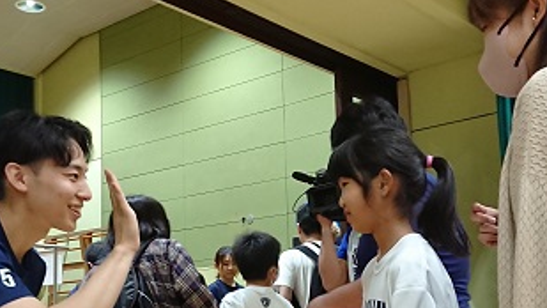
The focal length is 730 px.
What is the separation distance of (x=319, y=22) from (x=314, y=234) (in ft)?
4.38

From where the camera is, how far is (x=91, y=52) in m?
11.3

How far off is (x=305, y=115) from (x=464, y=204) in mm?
4241

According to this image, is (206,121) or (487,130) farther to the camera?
(206,121)

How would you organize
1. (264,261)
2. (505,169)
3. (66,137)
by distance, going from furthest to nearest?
(264,261)
(66,137)
(505,169)

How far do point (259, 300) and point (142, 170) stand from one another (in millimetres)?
7033

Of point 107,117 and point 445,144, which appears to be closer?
point 445,144

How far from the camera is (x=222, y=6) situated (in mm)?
3609

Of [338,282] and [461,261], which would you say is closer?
[461,261]

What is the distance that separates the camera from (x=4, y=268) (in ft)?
4.66

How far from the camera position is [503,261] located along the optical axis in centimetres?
114

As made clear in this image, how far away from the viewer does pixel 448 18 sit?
396cm

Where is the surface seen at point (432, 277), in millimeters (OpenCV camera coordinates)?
(366, 284, 1680)

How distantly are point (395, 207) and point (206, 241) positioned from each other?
745 cm

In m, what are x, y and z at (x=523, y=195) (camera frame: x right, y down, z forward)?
(0.37, 0.06, 1.10)

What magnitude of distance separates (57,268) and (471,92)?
396 centimetres

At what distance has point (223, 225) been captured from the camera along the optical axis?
9.02 metres

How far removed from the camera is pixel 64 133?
174 centimetres

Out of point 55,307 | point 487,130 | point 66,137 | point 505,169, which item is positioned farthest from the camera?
point 487,130

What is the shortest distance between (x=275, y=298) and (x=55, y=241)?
403 centimetres

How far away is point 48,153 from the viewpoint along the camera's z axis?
5.56 feet

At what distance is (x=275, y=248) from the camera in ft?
11.7

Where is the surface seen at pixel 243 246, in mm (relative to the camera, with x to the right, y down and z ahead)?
(-147, 454, 3547)
